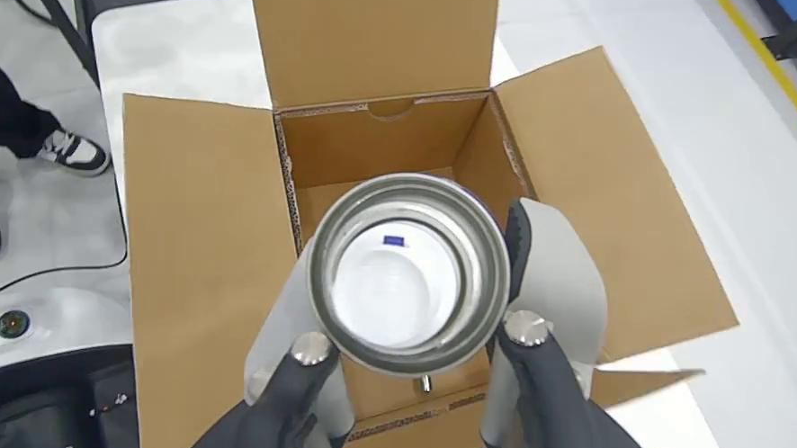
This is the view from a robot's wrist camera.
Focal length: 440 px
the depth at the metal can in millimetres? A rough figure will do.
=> about 99 millimeters
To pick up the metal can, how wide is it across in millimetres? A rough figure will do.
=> about 44 millimeters
